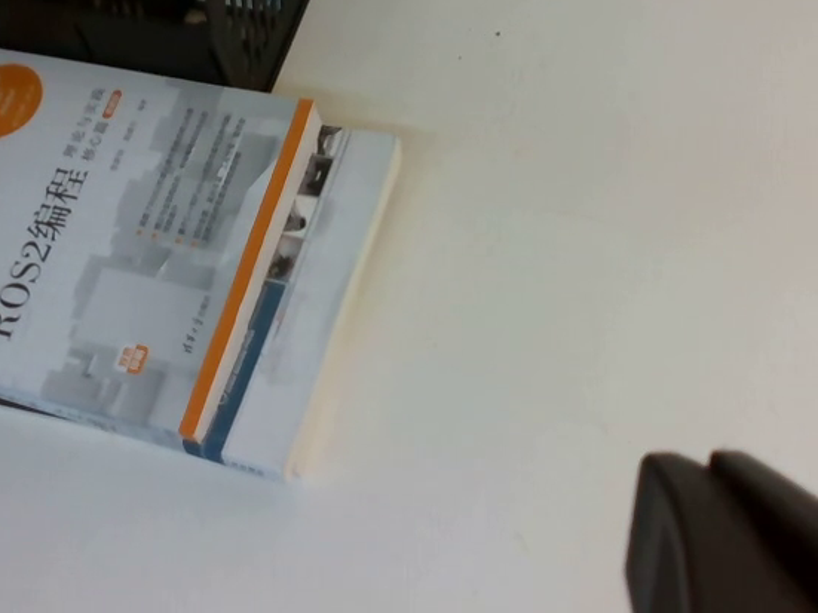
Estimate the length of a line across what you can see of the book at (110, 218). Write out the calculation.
Physical size ≈ 19.1 cm
Edge pixels: (56, 414), (150, 76)
Size in the image = √((150 − 56)² + (414 − 76)²) = 351 px
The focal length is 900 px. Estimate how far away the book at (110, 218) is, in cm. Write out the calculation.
Distance = focal length × physical size ÷ size in the image = 900 × 19.1 ÷ 351 = 49.0 cm
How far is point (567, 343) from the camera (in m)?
0.45
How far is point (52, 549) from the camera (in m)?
0.44
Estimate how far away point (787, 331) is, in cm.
43.6
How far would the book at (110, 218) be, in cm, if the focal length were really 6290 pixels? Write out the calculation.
Distance = focal length × physical size ÷ size in the image = 6290 × 19.1 ÷ 351 = 342.3 cm
